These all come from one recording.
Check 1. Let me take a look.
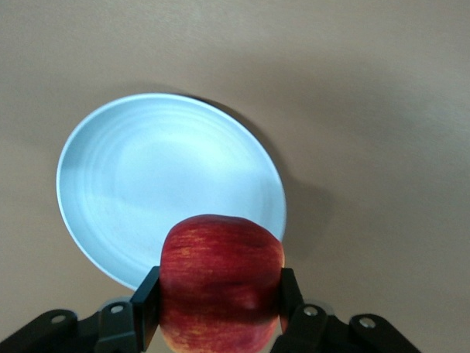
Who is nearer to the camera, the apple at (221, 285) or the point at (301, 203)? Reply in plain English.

Of the apple at (221, 285) and the point at (301, 203), nearest the camera position is the apple at (221, 285).

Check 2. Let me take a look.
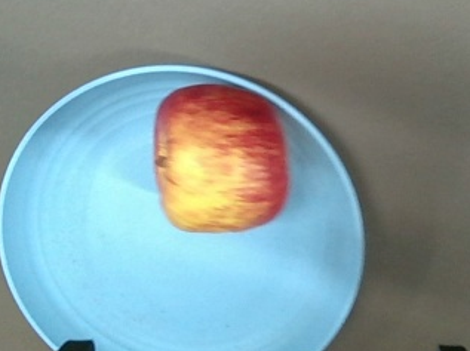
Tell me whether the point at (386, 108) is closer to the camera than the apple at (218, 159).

no

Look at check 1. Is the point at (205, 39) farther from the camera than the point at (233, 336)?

yes

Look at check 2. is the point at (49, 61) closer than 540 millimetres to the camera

yes

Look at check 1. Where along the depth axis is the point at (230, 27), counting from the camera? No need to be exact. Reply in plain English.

Seen from the camera, the point at (230, 27) lies at a depth of 224 millimetres.

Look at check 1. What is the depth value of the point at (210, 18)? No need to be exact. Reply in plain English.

The distance between the lens and the point at (210, 18) is 223 millimetres.

